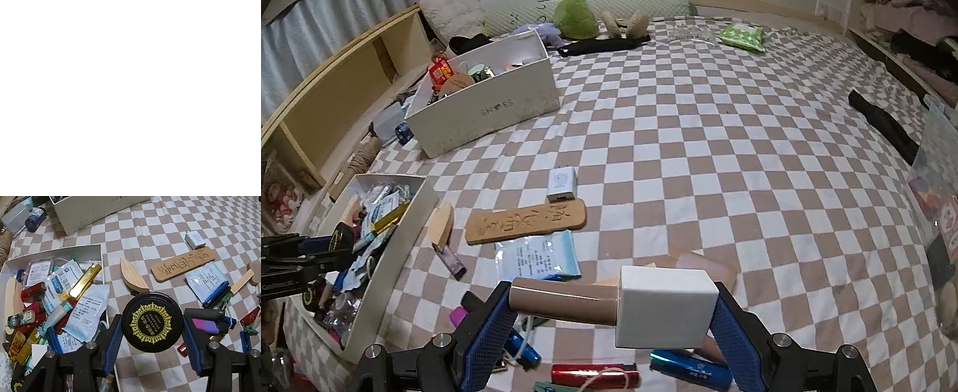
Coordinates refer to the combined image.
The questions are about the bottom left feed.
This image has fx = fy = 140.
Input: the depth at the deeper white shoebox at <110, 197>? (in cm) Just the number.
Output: 33.3
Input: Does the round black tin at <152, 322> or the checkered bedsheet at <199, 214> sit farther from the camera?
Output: checkered bedsheet
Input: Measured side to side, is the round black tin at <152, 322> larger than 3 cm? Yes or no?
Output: Yes.
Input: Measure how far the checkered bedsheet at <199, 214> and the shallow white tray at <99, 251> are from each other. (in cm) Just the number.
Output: 34.2
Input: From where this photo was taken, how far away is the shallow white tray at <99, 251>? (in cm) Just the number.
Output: 27.8
